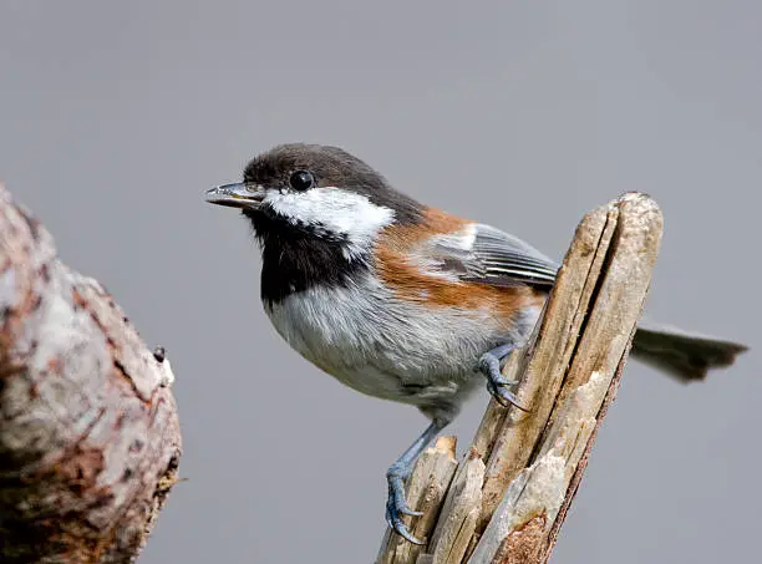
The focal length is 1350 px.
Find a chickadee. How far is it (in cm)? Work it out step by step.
Position in the image: (405, 290)
Opposite edges: (207, 197), (700, 376)
Apparent size = √((700 − 207)² + (376 − 197)²) = 524 px
Actual size ≈ 10.5 cm
Depth = focal length × actual size ÷ apparent size = 1350 × 10.5 ÷ 524 = 27.1 cm
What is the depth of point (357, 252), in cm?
26.5
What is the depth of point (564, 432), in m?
0.21
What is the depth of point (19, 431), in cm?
17.1
